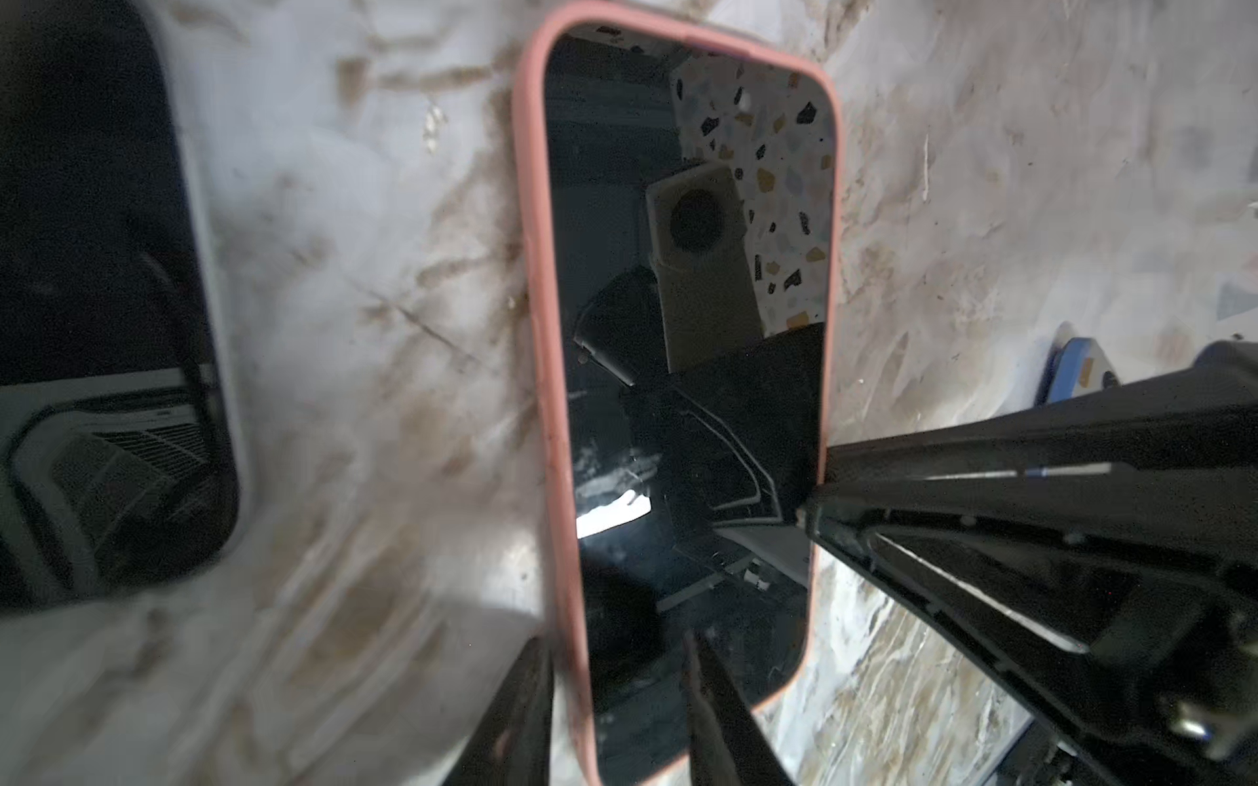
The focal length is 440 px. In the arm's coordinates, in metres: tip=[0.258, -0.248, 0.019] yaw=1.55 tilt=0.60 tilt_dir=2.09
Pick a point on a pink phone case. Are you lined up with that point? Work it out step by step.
Pink phone case: at (536, 273)
Going straight down, the gripper lands at: (612, 663)
Gap right in the image ≈ -0.015 m
Gap up in the image ≈ 0.075 m
Image right, in the arm's axes = (cos(yaw), sin(yaw)) = (cos(1.55), sin(1.55)) = (0.021, 1.000)
Image up, in the arm's axes = (-sin(yaw), cos(yaw)) = (-1.000, 0.021)
Move = gap right × image right + gap up × image up = -0.015 × (0.021, 1.000) + 0.075 × (-1.000, 0.021) = (-0.075, -0.013) m
New position = tip + move = (0.258, -0.248) + (-0.075, -0.013) = (0.183, -0.261) m
Length of the move = √((-0.075)² + (-0.013)²) = 0.076 m
Lined up (within 0.02 m)? 0.076 ≥ 0.02, so no
